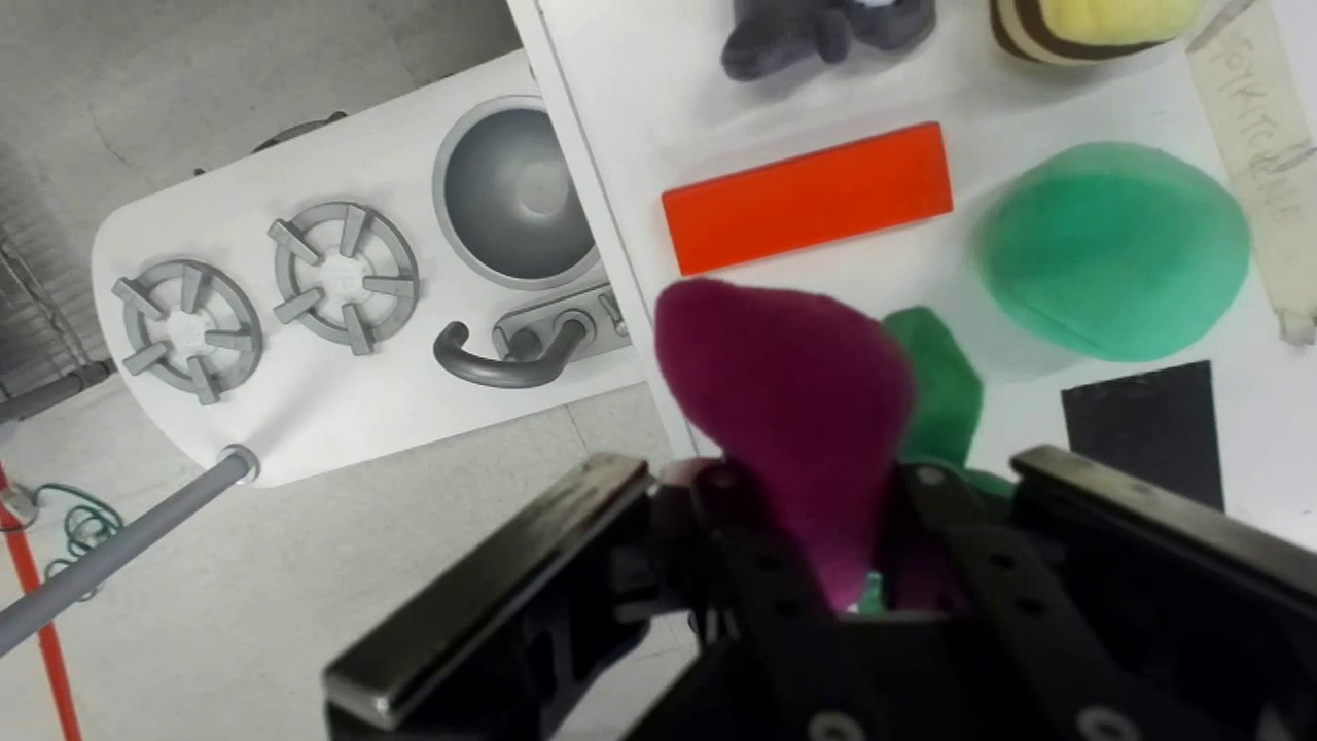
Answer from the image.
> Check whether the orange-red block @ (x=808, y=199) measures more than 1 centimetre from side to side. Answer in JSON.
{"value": true}
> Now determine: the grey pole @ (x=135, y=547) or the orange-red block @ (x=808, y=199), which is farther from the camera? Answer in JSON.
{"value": "grey pole"}
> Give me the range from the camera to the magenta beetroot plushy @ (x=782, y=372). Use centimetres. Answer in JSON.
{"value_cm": 15.1}
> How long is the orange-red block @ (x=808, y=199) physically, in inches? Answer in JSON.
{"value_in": 3.6}
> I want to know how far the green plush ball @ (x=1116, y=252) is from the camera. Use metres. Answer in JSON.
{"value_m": 0.203}
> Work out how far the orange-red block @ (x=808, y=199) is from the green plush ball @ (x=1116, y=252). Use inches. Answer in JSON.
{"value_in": 3.5}
